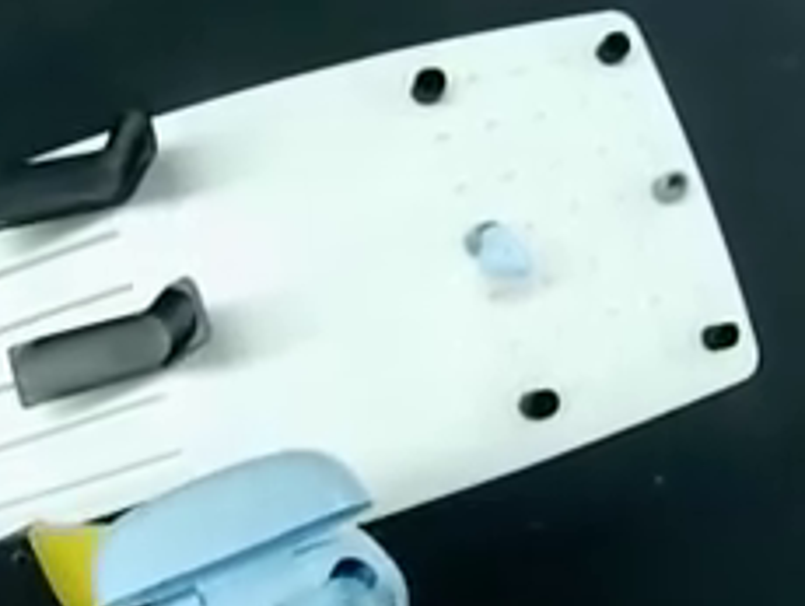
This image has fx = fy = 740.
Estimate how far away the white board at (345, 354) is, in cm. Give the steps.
Real size ≈ 16.1 cm
Endpoints: (265, 84), (393, 513)
Size in the image = sqrt((393 - 265)^2 + (513 - 84)^2) = 448 px
Depth = focal length * real size / size in the image = 740 * 16.1 / 448 = 26.6 cm
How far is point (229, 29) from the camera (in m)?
0.267
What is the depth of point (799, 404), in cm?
27.2
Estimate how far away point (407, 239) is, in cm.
25.6
